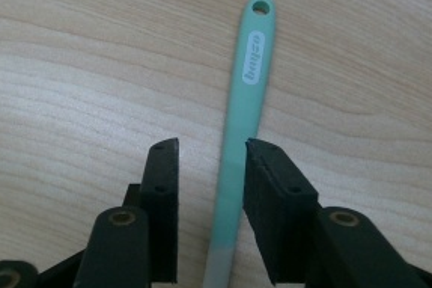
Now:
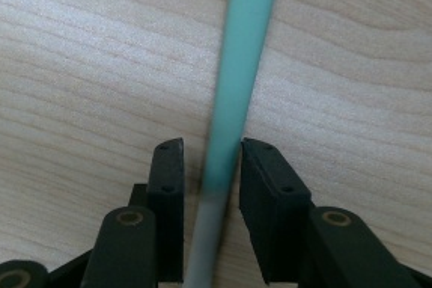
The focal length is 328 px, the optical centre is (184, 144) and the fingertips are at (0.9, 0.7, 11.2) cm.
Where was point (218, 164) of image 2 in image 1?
[225, 221]
